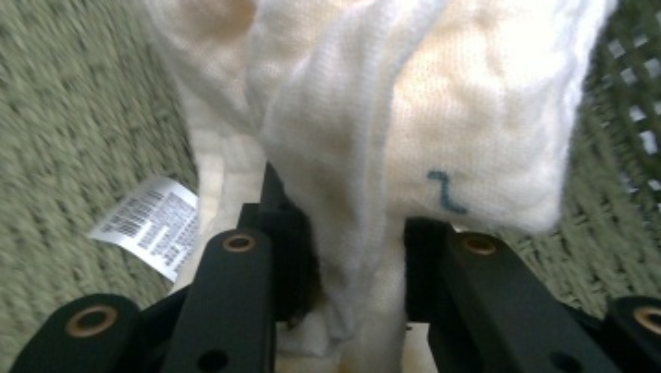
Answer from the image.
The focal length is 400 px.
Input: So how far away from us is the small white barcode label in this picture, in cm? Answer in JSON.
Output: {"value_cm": 13.9}
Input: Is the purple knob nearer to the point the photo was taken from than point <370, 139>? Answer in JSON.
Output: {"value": null}
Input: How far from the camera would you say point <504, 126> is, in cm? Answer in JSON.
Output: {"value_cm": 7.3}
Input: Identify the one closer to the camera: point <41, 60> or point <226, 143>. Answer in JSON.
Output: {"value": "point <226, 143>"}
